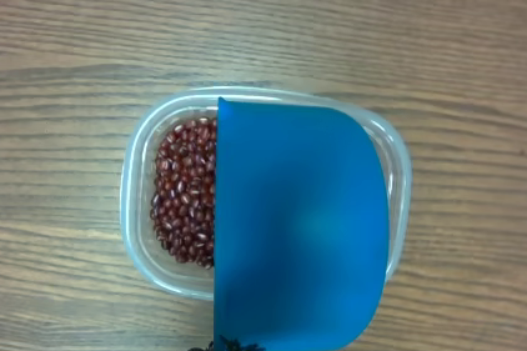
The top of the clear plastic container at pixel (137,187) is seven centimetres above the table.
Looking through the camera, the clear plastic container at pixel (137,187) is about twenty-three centimetres away.
